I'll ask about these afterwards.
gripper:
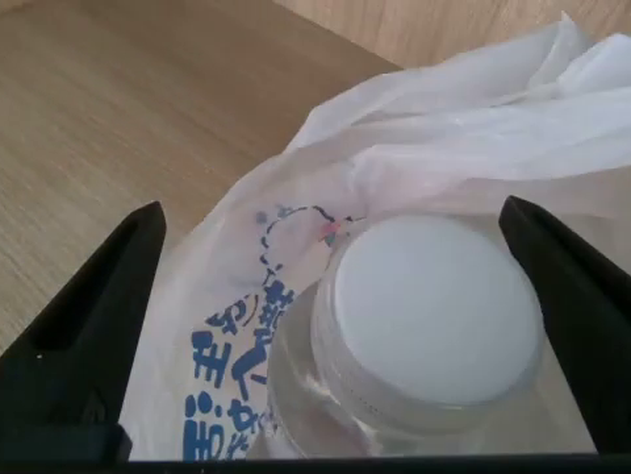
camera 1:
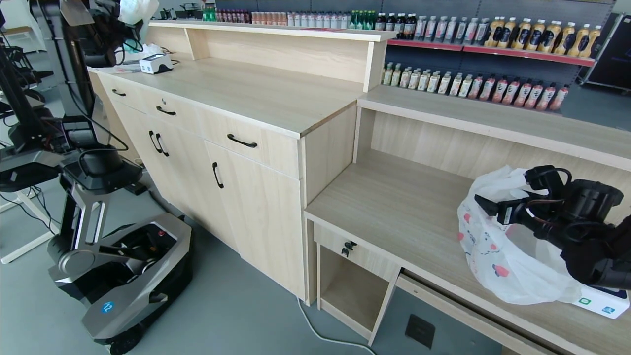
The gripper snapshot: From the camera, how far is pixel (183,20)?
Roughly 15.9 inches.
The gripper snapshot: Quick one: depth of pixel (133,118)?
Roughly 13.1 inches.
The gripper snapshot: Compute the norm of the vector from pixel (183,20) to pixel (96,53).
Roughly 3.5 inches.
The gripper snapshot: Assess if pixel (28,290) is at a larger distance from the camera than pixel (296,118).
No.
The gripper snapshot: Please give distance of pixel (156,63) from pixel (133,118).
Roughly 2.7 inches.
